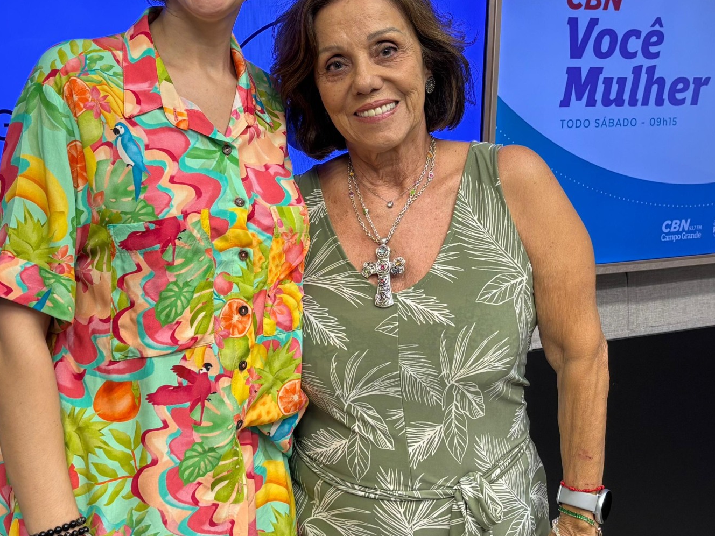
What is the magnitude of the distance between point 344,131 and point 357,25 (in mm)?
157

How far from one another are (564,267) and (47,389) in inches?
29.7

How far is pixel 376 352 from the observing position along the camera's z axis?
4.58 feet

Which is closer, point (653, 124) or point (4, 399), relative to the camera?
point (4, 399)

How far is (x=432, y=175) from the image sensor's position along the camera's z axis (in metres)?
1.51

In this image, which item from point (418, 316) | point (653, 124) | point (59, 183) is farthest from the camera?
point (653, 124)

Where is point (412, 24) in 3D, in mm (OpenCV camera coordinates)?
(81, -360, 1441)

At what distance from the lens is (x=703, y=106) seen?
2.57 m

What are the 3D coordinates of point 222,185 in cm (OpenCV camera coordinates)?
(-17, -10, 124)

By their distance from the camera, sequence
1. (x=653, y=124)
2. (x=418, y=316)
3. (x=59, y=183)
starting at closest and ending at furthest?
(x=59, y=183), (x=418, y=316), (x=653, y=124)

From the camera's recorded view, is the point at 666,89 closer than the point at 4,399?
No

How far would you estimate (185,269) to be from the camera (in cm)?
120

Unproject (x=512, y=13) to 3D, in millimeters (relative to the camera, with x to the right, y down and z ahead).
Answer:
(356, -586, 2248)

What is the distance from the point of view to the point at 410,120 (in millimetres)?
1430

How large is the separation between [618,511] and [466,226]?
1.48 metres

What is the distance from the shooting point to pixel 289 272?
54.1 inches

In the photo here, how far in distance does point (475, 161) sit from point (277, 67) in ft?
1.09

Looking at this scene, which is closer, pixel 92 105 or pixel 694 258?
pixel 92 105

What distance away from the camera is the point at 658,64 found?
2479 millimetres

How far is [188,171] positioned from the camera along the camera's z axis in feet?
3.99

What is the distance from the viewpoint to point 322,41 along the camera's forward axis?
142 cm

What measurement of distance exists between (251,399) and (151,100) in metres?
0.41

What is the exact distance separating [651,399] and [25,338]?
6.28 ft
